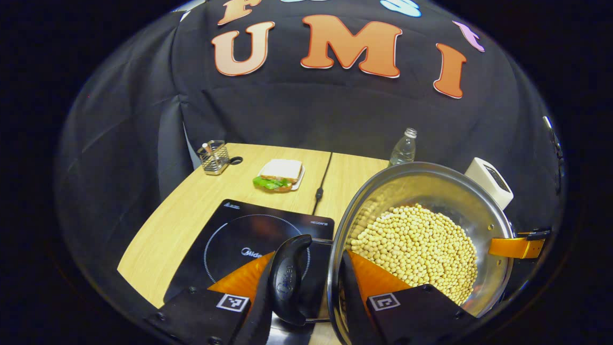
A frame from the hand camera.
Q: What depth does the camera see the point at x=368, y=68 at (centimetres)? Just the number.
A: 43.8
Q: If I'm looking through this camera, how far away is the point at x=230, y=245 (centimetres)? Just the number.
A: 25.4
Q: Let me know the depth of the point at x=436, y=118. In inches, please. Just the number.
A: 18.8
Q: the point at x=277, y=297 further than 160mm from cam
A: No.
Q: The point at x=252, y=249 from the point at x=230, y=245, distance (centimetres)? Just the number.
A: 4.4
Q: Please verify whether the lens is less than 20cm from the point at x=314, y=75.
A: No.
